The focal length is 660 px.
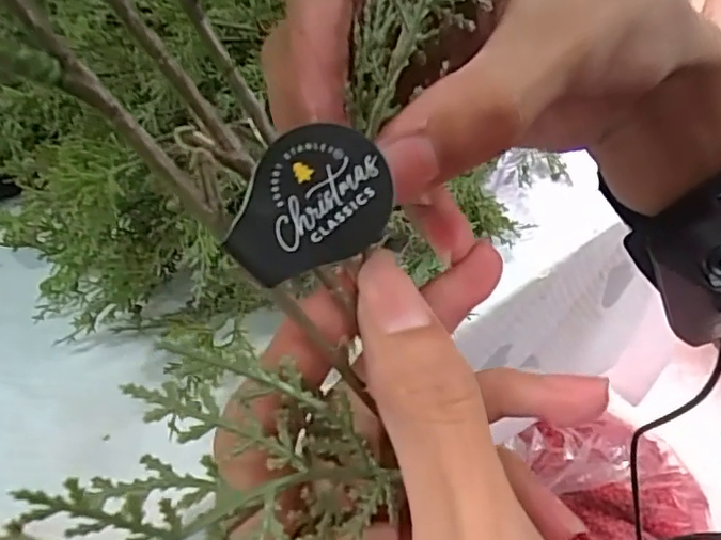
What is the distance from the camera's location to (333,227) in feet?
0.39

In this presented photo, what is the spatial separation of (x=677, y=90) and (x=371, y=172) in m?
0.13

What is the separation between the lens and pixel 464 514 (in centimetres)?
11.3

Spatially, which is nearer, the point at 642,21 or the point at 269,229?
the point at 269,229

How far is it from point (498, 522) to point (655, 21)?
0.13 meters

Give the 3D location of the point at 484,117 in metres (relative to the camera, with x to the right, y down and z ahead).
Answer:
(0.025, -0.030, 0.131)

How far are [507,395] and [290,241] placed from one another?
0.07 m

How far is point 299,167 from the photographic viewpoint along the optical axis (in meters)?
0.12

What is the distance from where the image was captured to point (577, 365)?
74.6 centimetres

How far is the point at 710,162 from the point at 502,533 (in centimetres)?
17.4

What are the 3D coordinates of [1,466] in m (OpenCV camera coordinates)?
(-0.200, 0.110, 0.368)

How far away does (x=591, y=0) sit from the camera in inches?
5.97

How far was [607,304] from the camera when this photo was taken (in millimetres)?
703

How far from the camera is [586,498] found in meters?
0.84

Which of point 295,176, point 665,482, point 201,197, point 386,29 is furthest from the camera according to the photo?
point 665,482

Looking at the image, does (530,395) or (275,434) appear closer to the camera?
(275,434)

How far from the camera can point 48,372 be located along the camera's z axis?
1.425ft

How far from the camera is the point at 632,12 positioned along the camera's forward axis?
158 millimetres

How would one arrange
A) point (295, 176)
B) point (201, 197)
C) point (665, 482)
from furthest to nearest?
point (665, 482) → point (201, 197) → point (295, 176)

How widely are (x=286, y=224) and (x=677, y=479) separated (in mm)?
853

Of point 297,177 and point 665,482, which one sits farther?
point 665,482

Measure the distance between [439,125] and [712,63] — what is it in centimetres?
11.0

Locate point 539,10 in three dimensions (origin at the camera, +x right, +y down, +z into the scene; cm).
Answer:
(4.0, -5.8, 14.8)
